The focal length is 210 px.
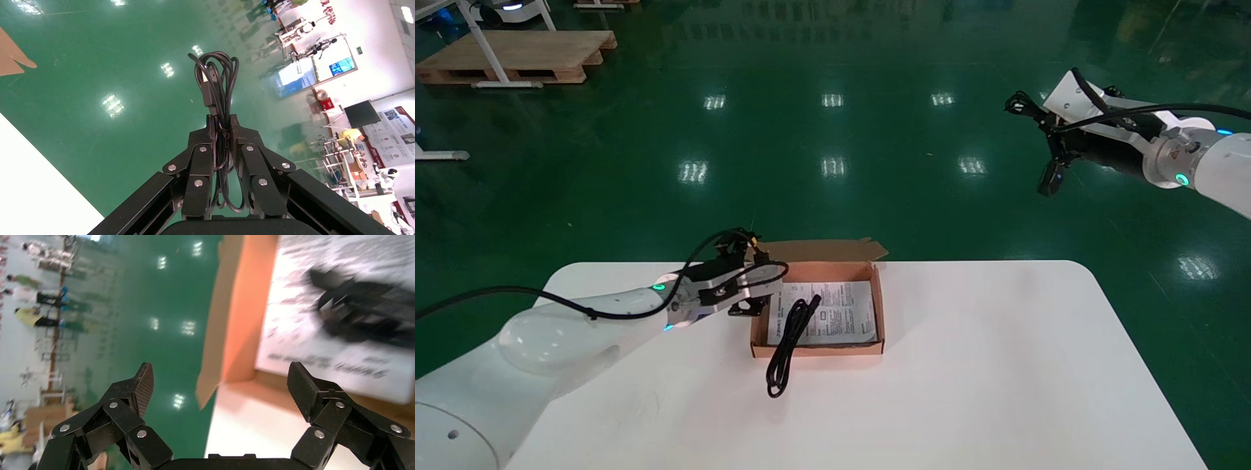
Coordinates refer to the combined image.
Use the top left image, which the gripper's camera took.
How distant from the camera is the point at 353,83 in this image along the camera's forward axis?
4747 millimetres

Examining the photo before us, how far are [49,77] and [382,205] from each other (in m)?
4.657

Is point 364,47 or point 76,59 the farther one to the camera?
point 364,47

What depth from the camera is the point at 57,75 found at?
462mm

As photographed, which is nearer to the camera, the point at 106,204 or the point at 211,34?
the point at 106,204

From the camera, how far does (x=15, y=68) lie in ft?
1.325

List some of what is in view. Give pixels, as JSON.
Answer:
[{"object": "bundled cord", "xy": [211, 98]}]

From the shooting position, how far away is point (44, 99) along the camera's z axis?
0.425 metres

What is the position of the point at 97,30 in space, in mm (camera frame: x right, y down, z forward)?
(-307, -246, 585)

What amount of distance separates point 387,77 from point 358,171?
2.391 metres

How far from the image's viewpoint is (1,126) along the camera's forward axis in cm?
36.3

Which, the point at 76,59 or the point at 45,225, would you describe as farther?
the point at 76,59

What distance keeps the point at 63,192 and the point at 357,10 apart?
5859mm

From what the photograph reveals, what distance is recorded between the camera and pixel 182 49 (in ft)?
2.983

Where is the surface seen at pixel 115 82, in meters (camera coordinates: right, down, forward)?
(-0.253, -0.101, 0.575)

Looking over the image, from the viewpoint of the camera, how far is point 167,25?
0.873 meters

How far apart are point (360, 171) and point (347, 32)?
3031mm

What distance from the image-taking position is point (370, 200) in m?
3.531
